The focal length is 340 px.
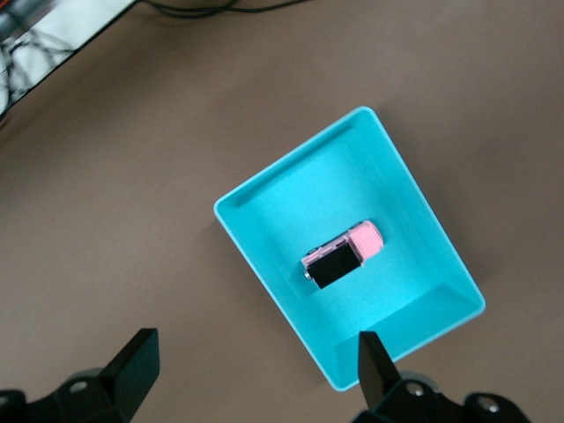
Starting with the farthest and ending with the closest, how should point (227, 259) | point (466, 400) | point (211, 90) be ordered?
point (227, 259) > point (211, 90) > point (466, 400)

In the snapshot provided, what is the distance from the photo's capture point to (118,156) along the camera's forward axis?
21.20 inches

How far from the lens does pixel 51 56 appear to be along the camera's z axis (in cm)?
51.8

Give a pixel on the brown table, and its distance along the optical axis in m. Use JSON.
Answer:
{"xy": [256, 366], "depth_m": 0.584}

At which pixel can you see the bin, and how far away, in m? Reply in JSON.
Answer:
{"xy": [423, 304], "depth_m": 0.542}

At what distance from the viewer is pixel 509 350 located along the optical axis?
22.55 inches

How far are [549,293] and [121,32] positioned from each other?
2.621ft

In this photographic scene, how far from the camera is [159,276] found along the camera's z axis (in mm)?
565

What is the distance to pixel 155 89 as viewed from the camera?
524mm

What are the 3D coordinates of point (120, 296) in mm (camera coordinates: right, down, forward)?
(-276, 141, 570)

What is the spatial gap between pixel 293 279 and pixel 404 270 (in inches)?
7.13

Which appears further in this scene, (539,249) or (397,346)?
(539,249)

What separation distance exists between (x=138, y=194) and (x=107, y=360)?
0.30m

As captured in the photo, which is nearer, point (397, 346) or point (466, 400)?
point (466, 400)

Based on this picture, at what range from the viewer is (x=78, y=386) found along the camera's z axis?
4.09 inches

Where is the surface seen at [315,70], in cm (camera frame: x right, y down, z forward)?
(4.7, -21.6, 51.7)

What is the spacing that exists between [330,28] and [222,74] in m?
0.18

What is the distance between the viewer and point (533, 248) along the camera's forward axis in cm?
54.8

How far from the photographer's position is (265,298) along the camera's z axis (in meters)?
0.57
